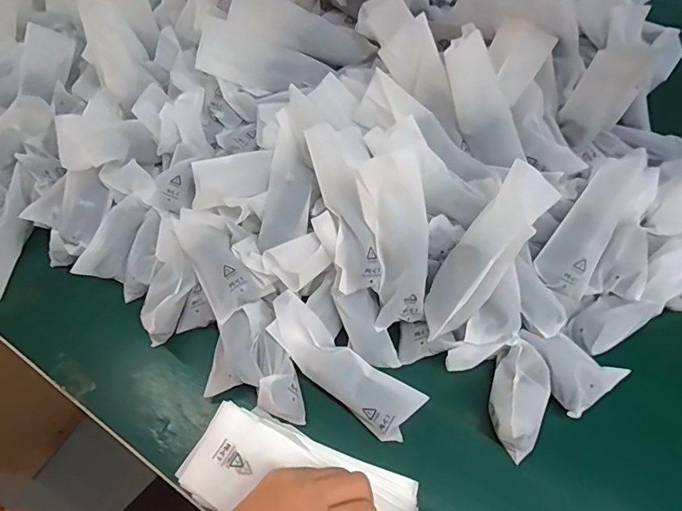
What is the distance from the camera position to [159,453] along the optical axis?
1.246 ft

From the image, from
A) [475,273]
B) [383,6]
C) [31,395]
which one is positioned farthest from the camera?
[31,395]

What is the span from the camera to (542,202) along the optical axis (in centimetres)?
34.0

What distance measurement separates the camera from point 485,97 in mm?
411

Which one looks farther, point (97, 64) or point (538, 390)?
point (97, 64)

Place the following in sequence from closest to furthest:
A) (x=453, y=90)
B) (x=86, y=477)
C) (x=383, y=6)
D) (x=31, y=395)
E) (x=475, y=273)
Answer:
(x=475, y=273)
(x=453, y=90)
(x=383, y=6)
(x=31, y=395)
(x=86, y=477)

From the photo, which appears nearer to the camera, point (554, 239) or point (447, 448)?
point (447, 448)

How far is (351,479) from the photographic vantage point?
32.8 centimetres

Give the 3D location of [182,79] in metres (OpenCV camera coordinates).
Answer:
(-0.174, -0.192, 0.491)

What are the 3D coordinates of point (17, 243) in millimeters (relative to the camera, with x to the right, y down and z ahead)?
(-352, -13, 477)

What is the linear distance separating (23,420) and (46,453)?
5.79 inches

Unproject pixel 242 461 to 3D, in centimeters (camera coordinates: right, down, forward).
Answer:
(-8.1, 16.8, 36.9)

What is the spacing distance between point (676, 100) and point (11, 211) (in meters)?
0.869

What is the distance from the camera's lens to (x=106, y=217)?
45.7 centimetres

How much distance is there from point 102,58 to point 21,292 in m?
0.261

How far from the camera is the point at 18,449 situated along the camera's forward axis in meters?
0.975

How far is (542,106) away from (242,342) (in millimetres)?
367

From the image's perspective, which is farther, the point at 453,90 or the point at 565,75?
the point at 565,75

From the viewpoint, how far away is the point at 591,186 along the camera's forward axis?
1.430ft

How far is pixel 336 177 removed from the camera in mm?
400

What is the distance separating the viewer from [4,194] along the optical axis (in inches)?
19.08

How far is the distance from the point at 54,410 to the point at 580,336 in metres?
1.094

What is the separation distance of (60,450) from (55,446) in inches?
0.90
